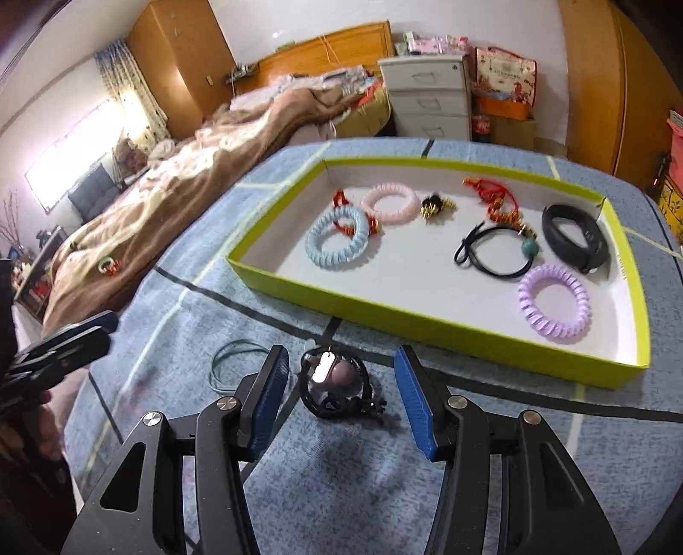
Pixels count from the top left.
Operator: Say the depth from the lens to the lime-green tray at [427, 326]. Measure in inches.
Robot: Depth: 4.6in.
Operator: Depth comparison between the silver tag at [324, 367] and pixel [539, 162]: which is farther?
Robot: pixel [539, 162]
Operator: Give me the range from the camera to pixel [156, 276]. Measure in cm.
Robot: Approximately 25.6cm.
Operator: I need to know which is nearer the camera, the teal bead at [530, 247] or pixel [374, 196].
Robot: The nearer one is the teal bead at [530, 247].
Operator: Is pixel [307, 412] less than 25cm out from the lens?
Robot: Yes
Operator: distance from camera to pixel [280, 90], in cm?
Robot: I'd estimate 133.8cm.
